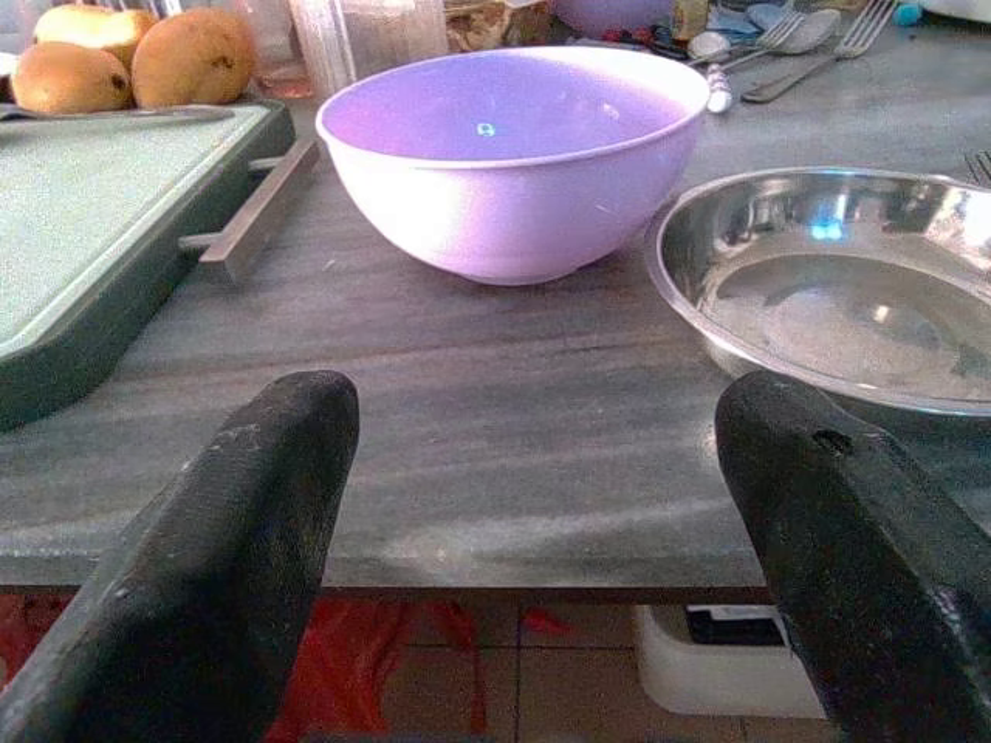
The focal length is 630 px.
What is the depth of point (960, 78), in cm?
39.7
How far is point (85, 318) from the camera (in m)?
0.21
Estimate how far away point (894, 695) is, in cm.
6.1
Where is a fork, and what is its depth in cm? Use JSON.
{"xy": [861, 42], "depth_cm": 46.8}
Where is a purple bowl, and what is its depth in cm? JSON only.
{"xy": [507, 166], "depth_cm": 17.0}
